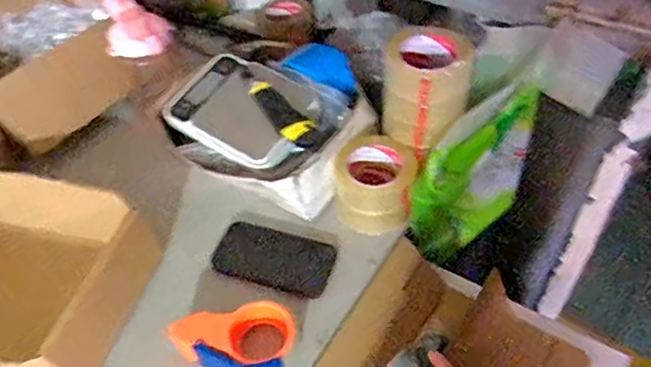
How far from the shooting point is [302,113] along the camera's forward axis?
75.6 centimetres

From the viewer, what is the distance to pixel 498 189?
83.6 cm

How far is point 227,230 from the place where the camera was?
75.2 centimetres

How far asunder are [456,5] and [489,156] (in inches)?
9.40

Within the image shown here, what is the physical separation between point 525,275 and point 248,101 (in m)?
0.543

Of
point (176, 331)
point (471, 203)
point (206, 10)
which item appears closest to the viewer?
point (176, 331)

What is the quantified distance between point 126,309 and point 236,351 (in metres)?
0.165

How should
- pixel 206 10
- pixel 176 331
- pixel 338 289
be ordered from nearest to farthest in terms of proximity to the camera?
pixel 176 331 < pixel 338 289 < pixel 206 10

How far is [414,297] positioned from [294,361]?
0.186m

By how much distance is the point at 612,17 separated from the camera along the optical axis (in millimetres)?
545

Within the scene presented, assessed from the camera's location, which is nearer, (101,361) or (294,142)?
(101,361)

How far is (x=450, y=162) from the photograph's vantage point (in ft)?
2.770

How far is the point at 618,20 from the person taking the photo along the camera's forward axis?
0.546 meters

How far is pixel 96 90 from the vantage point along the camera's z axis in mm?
1026

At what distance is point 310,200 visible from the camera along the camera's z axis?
74.1cm

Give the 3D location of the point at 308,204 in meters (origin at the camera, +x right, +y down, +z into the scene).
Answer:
(-0.023, 0.029, 0.744)

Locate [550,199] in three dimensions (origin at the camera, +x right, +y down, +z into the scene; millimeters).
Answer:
(339, 24, 795)

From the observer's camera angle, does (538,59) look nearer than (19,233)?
Yes

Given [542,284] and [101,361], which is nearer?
[101,361]

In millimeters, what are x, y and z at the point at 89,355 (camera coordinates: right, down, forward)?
(-275, 201, 629)

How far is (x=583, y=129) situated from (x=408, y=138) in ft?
0.745

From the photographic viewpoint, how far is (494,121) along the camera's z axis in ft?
2.495

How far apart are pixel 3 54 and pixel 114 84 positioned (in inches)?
10.69
